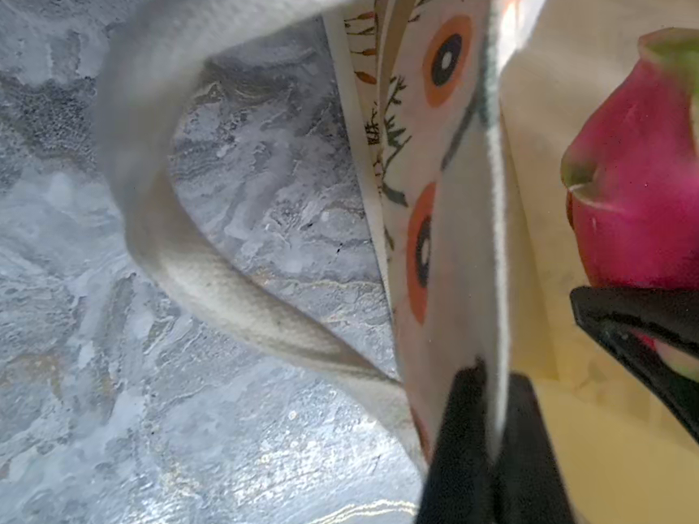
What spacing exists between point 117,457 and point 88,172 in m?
0.130

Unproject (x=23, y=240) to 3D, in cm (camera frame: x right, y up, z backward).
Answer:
(-14.4, 1.4, -31.2)

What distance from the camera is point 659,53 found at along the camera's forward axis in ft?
0.436

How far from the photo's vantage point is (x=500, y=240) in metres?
0.077

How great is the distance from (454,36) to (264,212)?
23.9 cm

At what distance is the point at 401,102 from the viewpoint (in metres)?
0.132

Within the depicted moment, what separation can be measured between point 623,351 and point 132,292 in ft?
0.813

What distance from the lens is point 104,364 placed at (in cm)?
32.2

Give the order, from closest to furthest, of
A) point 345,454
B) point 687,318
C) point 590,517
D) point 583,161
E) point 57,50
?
point 687,318, point 583,161, point 590,517, point 57,50, point 345,454

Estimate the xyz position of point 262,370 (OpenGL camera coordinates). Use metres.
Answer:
(-0.041, -0.051, -0.335)

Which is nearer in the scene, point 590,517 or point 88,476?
point 590,517

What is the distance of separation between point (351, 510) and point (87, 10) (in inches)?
11.27

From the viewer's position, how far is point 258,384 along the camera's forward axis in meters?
0.335

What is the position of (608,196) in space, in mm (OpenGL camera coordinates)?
(72, 16, -140)

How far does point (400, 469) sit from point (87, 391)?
0.545ft

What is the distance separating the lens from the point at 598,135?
0.479 feet

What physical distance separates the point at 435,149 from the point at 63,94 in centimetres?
25.8

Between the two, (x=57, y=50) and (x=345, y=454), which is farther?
(x=345, y=454)

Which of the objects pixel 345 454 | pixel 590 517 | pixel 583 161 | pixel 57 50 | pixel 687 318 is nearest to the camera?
pixel 687 318

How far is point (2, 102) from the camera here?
30.5 cm

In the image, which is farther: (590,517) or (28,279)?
(28,279)

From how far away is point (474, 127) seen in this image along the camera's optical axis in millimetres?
78

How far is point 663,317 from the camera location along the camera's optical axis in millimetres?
129
